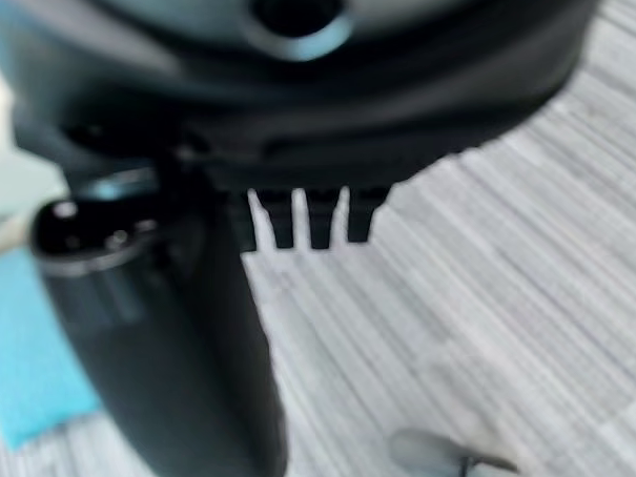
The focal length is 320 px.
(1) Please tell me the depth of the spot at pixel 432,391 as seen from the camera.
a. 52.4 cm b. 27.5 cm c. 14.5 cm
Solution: a. 52.4 cm
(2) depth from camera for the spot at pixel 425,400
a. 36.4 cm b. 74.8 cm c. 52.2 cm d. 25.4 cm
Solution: c. 52.2 cm
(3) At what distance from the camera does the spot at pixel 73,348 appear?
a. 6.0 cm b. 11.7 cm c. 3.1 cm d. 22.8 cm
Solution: a. 6.0 cm
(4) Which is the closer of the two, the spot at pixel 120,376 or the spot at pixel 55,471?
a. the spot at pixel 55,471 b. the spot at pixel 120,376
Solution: b. the spot at pixel 120,376
